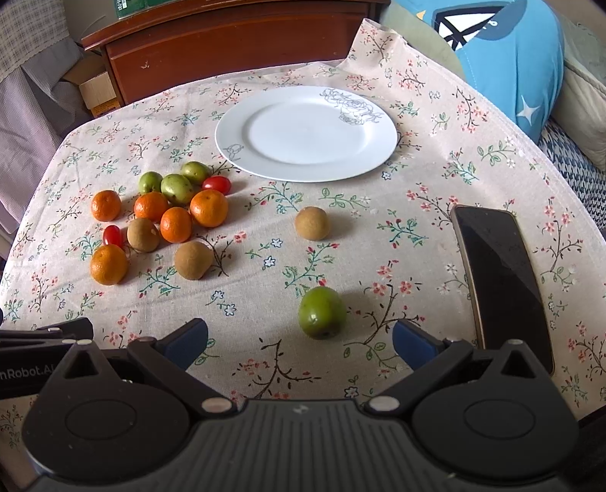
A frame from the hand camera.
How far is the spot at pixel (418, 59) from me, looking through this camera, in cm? about 28.0 cm
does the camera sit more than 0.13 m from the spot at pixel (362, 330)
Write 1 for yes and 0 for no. 1
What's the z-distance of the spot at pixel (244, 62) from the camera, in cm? about 39.4 cm
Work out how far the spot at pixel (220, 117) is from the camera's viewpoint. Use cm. about 34.3 cm
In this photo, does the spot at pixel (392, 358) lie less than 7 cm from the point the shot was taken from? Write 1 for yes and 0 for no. 0
